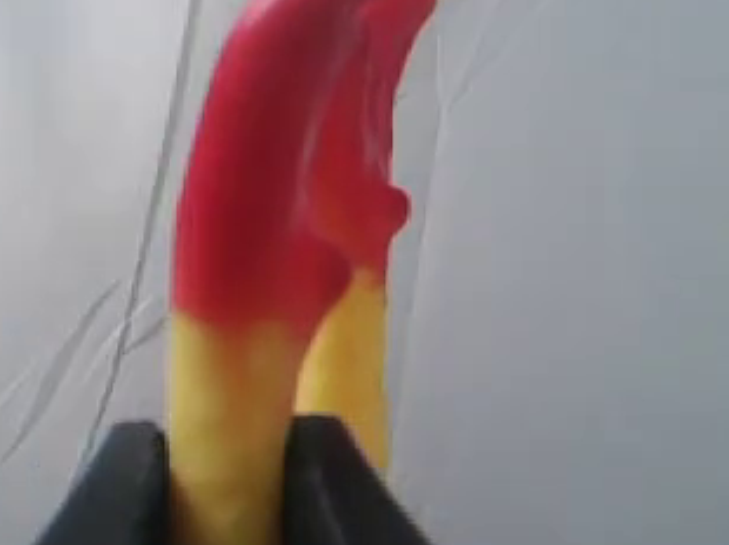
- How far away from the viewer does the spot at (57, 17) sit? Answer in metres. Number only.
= 0.547
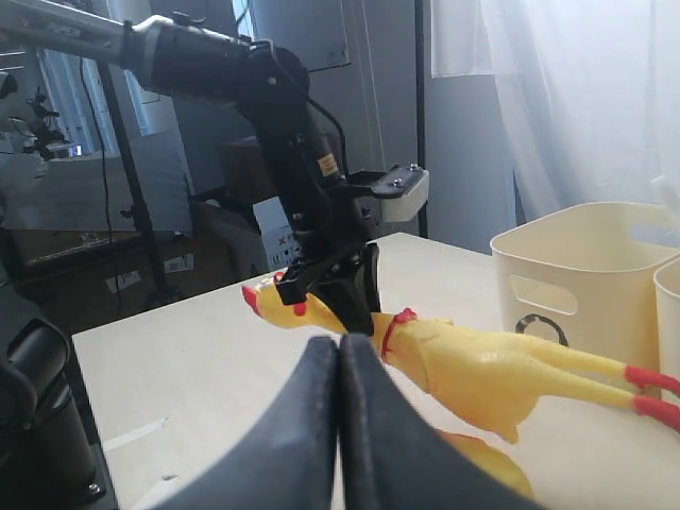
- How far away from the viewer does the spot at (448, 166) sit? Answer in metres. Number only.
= 1.536
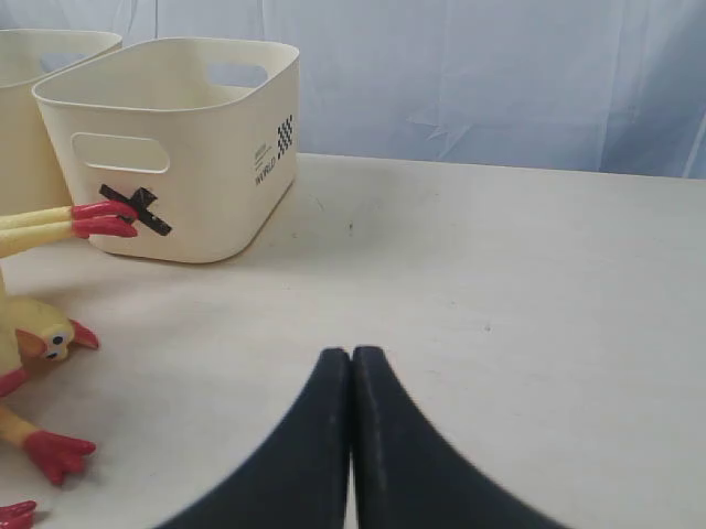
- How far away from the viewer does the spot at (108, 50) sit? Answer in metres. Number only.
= 0.548
